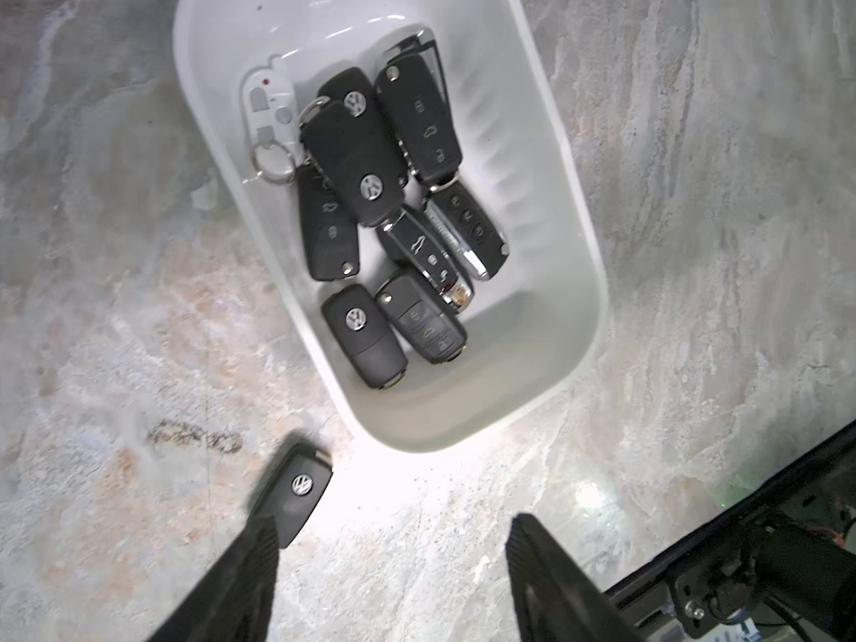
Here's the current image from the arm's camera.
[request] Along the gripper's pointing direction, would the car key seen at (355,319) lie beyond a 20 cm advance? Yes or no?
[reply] No.
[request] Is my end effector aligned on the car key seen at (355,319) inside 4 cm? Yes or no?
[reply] Yes.
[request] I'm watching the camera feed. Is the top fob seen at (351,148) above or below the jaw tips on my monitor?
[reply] Above.
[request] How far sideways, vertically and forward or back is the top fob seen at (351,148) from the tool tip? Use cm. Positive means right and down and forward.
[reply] -2.2, -8.0, +16.0
